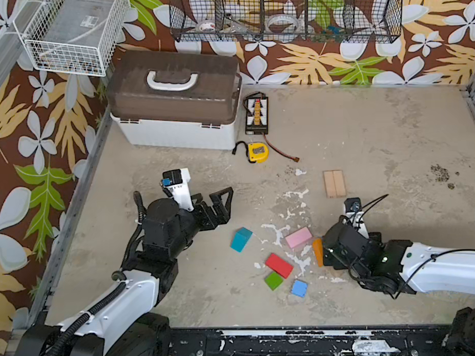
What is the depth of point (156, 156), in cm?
106.0
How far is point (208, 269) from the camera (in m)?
0.877
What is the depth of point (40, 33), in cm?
82.6
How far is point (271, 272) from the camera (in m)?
0.861
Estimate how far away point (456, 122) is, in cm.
116.4
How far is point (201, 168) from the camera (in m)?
1.039
